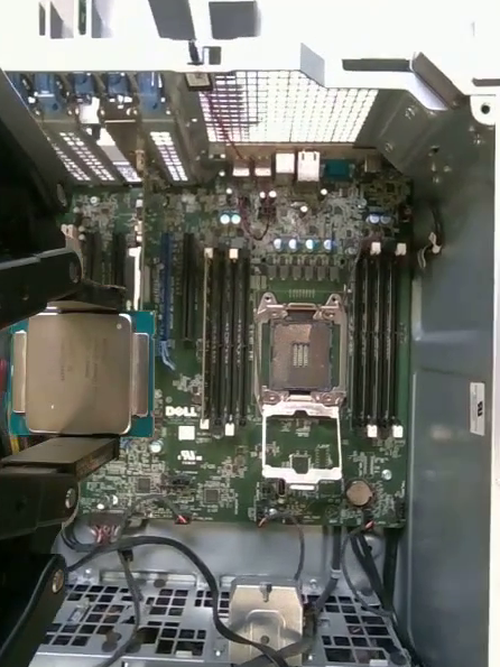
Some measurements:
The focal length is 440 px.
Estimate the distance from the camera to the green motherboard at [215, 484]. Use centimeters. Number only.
37.6

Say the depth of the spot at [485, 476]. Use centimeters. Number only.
23.4

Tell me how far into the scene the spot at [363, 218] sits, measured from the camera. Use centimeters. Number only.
37.7

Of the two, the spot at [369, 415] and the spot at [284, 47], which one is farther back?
spot at [369, 415]

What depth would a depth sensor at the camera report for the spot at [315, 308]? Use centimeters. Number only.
37.4

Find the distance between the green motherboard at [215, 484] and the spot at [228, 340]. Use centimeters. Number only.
12.4

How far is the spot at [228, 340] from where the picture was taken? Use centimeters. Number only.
37.5

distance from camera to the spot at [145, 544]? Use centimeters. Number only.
37.4

